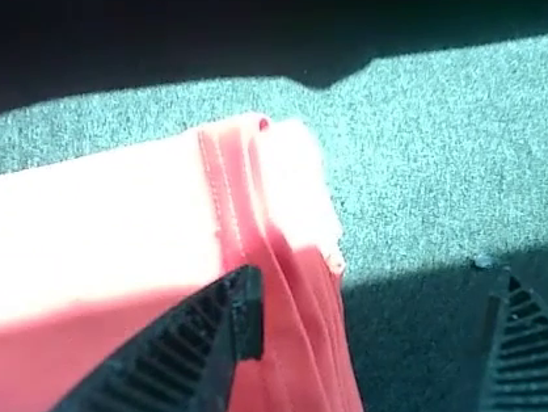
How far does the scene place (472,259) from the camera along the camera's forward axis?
21.9 cm

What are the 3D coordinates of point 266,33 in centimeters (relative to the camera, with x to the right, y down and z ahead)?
(-0.3, -6.7, 22.9)

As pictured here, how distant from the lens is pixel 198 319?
0.11 meters

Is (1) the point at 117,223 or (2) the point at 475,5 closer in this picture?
(1) the point at 117,223

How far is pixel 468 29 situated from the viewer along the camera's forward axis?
24.5 centimetres

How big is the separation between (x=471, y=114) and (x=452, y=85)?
0.55 inches

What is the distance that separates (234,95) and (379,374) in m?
0.11

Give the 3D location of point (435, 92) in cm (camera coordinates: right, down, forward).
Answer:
(6.5, -4.5, 23.5)

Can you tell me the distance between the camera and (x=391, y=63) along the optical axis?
0.23 m

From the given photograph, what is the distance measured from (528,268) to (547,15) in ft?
0.37

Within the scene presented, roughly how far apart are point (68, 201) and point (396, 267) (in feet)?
0.38

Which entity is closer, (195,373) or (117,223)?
(195,373)

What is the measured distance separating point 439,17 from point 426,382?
0.14 metres

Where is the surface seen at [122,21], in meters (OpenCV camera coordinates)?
(-0.057, -0.069, 0.222)

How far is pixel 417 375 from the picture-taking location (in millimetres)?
205

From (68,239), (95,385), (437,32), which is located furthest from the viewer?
(437,32)

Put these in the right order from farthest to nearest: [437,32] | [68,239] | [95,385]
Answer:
[437,32] → [68,239] → [95,385]

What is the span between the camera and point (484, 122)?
0.23m

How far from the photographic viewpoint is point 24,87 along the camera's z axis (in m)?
0.21

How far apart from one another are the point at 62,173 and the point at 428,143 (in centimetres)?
13.4

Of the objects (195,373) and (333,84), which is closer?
(195,373)

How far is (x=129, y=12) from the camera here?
224 millimetres

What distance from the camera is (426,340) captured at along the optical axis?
0.686 feet
